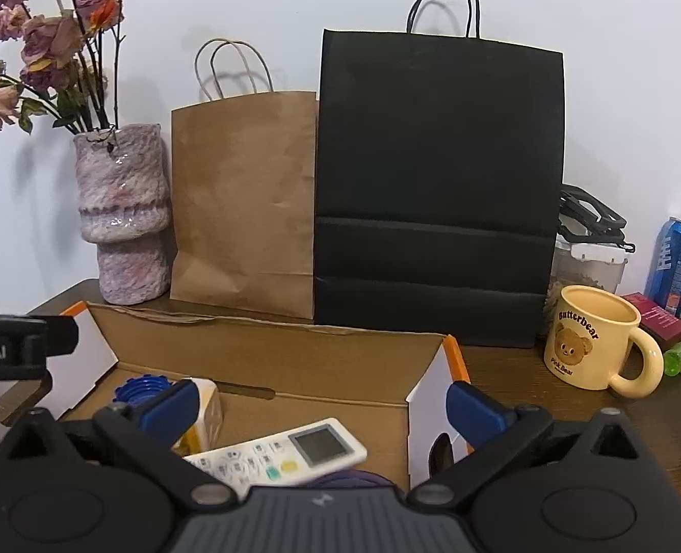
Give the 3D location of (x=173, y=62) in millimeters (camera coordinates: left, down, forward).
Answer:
(235, -311, 442)

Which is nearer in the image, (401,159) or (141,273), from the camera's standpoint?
(401,159)

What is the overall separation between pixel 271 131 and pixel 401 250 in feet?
0.654

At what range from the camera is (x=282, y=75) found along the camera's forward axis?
435mm

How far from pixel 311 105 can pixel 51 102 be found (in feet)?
1.218

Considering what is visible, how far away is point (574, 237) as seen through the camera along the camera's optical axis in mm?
337

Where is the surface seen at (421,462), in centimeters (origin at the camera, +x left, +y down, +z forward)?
(-5.2, 11.5, 21.3)

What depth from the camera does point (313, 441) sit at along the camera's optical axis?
0.234 meters

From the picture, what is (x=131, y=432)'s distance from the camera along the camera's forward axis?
70 mm

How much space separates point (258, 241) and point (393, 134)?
196 millimetres

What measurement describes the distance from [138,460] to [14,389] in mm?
252

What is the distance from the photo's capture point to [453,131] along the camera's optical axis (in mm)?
334

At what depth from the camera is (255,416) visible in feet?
0.903

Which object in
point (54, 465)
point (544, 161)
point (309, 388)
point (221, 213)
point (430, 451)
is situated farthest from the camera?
point (221, 213)

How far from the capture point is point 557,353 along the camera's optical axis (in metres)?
0.327

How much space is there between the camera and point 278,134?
40.7cm

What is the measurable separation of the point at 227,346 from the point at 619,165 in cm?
53.7

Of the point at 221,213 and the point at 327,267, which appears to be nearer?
the point at 327,267

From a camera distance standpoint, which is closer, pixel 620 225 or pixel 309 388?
pixel 309 388

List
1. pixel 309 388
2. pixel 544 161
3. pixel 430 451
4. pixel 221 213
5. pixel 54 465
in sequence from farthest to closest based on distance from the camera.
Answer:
pixel 221 213 > pixel 544 161 > pixel 309 388 > pixel 430 451 > pixel 54 465

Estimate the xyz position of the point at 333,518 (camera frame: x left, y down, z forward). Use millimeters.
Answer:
(1, 36, 49)

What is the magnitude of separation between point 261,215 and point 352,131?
0.146 metres

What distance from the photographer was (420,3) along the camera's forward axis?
1.243 feet
